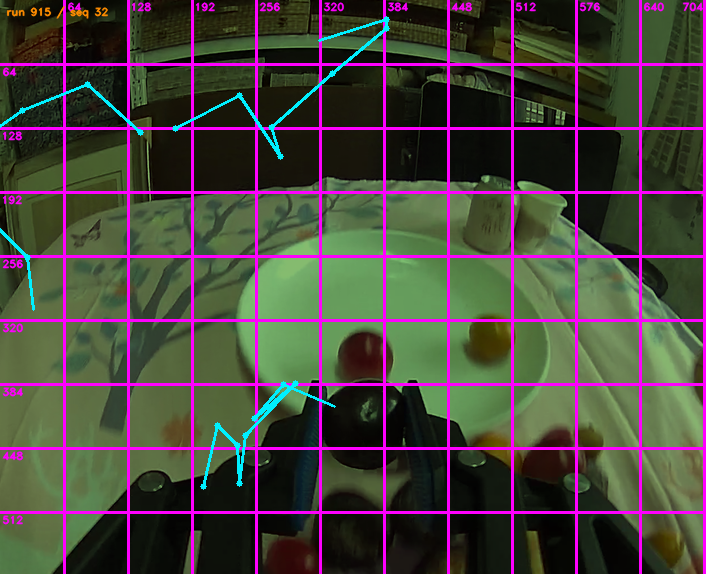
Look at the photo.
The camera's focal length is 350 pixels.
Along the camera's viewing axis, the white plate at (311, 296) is 324 millimetres out.
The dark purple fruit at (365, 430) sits 104 millimetres from the camera.
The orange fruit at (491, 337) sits 254 millimetres from the camera.
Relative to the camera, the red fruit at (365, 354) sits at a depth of 229 millimetres.
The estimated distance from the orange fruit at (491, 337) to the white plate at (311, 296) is 164 millimetres.
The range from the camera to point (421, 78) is 1120 millimetres.
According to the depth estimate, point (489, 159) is 1091 millimetres from the camera.
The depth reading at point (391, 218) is 486 millimetres.
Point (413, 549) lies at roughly 154 millimetres from the camera.
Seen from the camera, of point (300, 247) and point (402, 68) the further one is point (402, 68).
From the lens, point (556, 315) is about 334 millimetres away.
